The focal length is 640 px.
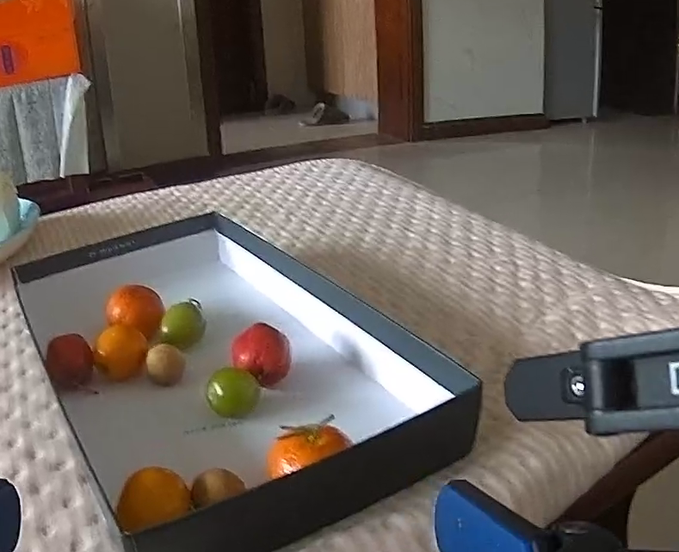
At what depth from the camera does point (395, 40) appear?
9.099 ft

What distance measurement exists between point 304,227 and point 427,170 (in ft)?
6.766

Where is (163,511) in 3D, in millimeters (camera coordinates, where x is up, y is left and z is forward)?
(-94, 69, 237)

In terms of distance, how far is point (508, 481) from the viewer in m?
0.270

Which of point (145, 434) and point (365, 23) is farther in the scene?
point (365, 23)

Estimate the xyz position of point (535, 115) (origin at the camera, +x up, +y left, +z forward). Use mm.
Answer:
(856, -1063, 3260)

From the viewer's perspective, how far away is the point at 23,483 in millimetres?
283

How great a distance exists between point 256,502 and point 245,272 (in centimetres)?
27.5

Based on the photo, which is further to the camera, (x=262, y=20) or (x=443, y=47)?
(x=262, y=20)

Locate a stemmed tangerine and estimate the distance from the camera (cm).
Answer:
[306, 449], 26.5 cm

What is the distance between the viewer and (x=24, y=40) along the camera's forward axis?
1584 millimetres

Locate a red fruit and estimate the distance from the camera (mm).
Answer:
(262, 354), 346 mm

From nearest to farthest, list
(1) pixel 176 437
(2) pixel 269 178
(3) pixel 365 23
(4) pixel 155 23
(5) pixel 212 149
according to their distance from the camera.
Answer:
(1) pixel 176 437 < (2) pixel 269 178 < (4) pixel 155 23 < (5) pixel 212 149 < (3) pixel 365 23

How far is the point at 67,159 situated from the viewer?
177.2 cm

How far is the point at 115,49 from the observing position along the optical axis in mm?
2080

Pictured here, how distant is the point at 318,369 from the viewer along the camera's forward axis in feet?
1.233

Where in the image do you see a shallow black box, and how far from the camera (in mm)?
[317, 520], 255 mm

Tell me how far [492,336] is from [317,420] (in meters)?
0.146

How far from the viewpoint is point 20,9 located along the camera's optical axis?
5.022 feet

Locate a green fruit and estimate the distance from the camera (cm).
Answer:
[233, 393], 32.7 cm

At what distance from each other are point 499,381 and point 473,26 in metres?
2.839
